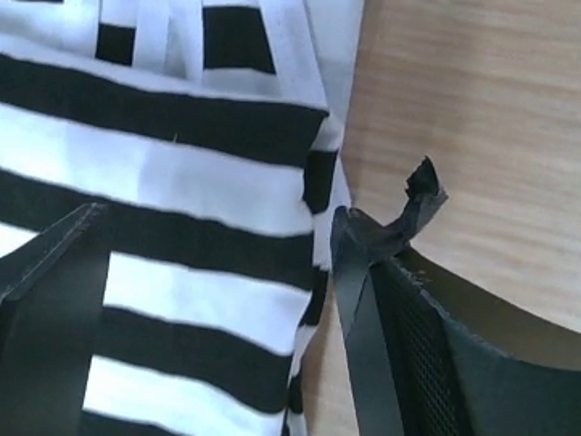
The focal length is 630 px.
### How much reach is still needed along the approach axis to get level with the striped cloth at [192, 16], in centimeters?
7.7 centimeters

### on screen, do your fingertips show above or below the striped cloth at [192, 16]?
below

